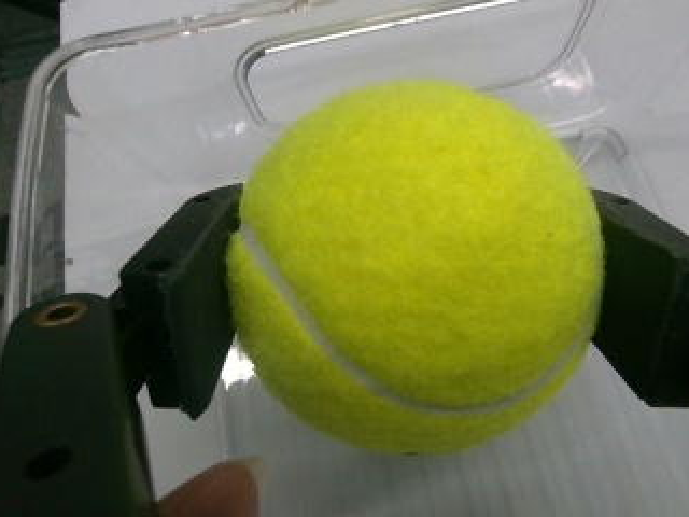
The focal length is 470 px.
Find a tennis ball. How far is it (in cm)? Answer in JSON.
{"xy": [414, 255], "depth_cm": 7.2}
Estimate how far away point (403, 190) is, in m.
0.07
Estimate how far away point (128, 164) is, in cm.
16.6
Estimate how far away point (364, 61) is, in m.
0.18
